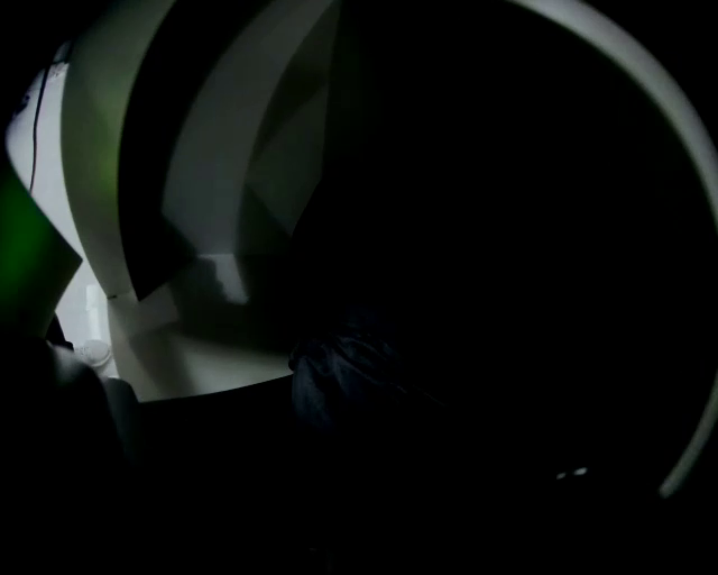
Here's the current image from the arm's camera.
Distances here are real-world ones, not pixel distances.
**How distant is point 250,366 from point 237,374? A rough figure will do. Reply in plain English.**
About 12 millimetres, straight-line.

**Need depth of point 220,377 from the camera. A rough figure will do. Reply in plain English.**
I'd estimate 89 millimetres.

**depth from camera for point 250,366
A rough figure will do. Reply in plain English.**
Around 107 millimetres.

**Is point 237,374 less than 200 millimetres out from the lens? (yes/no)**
Yes

